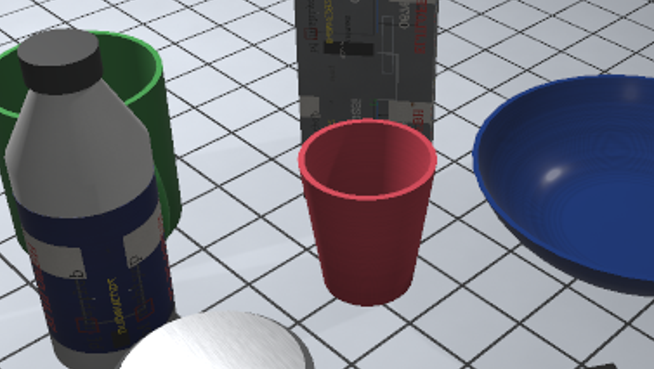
distance between the spot at pixel 52,78 and the cup at 366,227: 6.0 in
the spot at pixel 169,177 or the spot at pixel 124,219 farther away: The spot at pixel 169,177
farther-by the spot at pixel 104,51 vs the cup at 366,227: 3.5 in
the spot at pixel 342,106 observed depth: 21.5 in
measured depth of the spot at pixel 370,298: 20.2 in
viewer distance to the spot at pixel 521,130: 22.9 in
depth reading for the spot at pixel 52,78: 16.1 in
